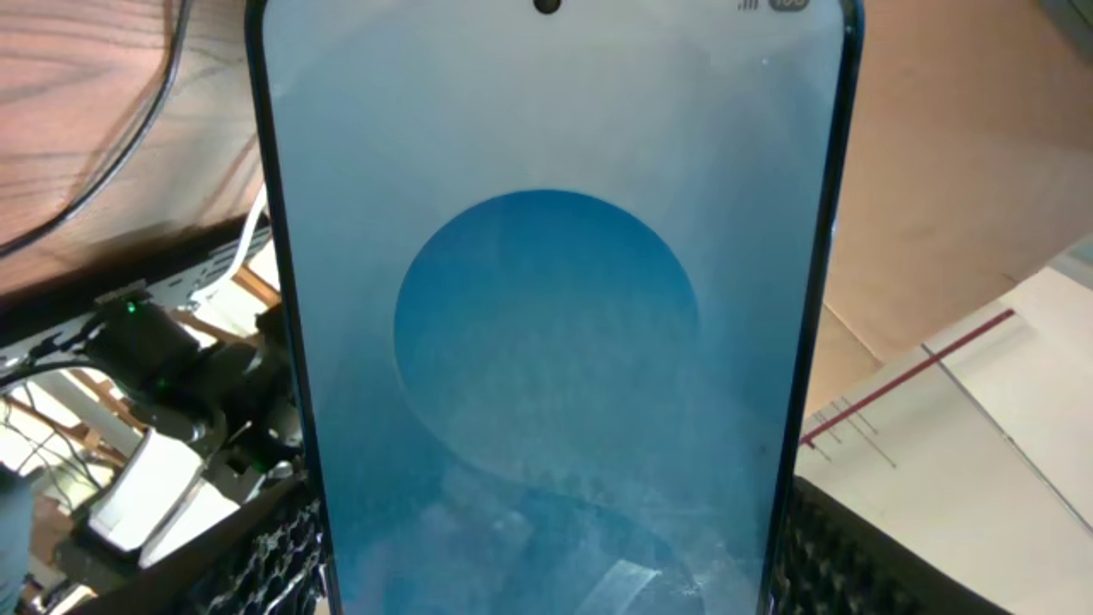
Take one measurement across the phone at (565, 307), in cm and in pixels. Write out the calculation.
Physical span ≈ 7.3 cm
Edge pixels: (287, 307), (820, 307)
Span in pixels = 820 - 287 = 533 px
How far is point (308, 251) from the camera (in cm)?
7.4
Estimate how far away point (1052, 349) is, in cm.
201.9
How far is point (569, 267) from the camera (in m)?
0.074
